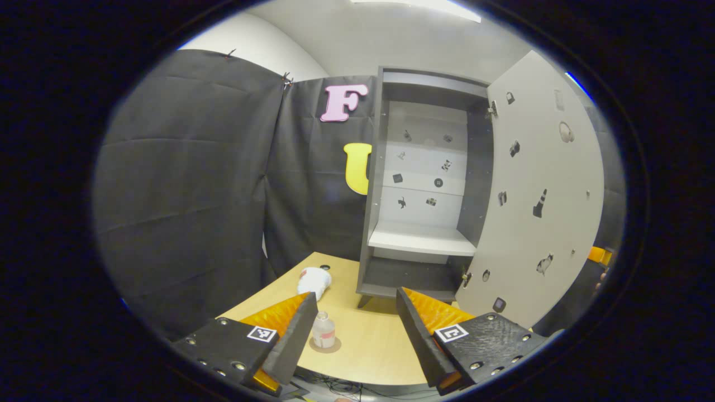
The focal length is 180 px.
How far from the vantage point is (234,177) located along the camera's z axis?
0.81m

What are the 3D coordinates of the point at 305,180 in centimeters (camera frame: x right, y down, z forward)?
(-30.9, -16.5, 103.4)

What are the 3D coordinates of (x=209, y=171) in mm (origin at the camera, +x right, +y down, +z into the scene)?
(-743, -186, 658)

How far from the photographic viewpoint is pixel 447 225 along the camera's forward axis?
72.5 centimetres

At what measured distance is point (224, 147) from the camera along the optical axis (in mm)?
716

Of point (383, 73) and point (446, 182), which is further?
point (446, 182)

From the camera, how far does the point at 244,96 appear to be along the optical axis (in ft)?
2.36

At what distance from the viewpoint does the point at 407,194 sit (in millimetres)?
755

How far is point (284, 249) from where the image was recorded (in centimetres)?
109.7

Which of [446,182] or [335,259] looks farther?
[335,259]

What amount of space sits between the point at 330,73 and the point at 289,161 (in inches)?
83.35

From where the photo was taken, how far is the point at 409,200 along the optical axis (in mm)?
757

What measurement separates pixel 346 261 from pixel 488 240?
0.81 metres

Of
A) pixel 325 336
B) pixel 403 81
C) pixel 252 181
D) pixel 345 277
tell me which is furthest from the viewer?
pixel 252 181

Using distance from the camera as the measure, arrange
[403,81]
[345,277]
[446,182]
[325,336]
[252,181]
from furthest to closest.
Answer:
1. [252,181]
2. [345,277]
3. [446,182]
4. [403,81]
5. [325,336]

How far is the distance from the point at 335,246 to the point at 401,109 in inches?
36.74

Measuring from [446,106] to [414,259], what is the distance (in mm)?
829

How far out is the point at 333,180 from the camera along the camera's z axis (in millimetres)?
999

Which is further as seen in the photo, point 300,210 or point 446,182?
point 300,210

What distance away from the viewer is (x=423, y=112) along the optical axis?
2.223 feet

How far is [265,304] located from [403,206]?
76.7cm

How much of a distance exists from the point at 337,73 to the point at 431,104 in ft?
7.17

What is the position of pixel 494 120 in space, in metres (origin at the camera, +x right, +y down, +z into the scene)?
(0.425, -0.293, 0.365)
